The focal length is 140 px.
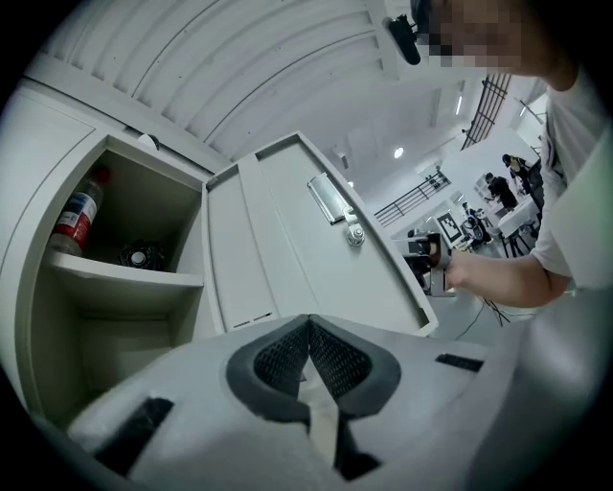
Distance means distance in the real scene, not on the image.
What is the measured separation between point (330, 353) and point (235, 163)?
1.197 feet

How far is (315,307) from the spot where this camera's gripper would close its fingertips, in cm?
5.5

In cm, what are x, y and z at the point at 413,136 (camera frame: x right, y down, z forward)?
(416.5, -422.0, 409.0)

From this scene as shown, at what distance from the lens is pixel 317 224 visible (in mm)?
199

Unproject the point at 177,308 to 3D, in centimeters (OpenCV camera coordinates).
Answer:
(-29.7, 14.7, 25.2)

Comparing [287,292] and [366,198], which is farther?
[366,198]

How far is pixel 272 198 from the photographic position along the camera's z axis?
23.1 cm

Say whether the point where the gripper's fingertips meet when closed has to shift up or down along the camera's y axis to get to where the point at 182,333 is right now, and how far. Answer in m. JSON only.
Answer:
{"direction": "down", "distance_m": 0.148}

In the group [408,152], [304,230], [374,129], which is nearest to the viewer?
[304,230]

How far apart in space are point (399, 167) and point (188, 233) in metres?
7.886

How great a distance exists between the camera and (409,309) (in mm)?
144

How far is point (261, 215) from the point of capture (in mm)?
225

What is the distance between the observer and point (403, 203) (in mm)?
5411

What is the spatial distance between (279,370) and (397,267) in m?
0.158

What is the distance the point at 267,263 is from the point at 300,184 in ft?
0.454

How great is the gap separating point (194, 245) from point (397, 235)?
6362 millimetres

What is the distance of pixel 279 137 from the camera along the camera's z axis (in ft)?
3.811

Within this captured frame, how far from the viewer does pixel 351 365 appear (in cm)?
6.0

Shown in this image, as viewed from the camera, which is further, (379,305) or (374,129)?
(374,129)

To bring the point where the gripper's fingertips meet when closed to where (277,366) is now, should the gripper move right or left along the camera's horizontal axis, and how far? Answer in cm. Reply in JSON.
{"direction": "left", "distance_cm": 2.5}

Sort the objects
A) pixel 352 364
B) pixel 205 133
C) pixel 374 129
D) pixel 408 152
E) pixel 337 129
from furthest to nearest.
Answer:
pixel 408 152 → pixel 374 129 → pixel 337 129 → pixel 205 133 → pixel 352 364

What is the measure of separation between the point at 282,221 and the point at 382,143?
6.016 meters

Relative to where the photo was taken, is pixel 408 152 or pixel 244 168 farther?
pixel 408 152

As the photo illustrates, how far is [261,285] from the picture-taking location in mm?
188

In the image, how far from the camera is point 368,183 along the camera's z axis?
5.841 metres

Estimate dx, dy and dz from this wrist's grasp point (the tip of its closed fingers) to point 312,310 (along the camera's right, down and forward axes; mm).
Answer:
(-1, 23, 50)

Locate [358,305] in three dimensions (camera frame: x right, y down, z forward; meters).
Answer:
(0.060, 0.071, 0.156)
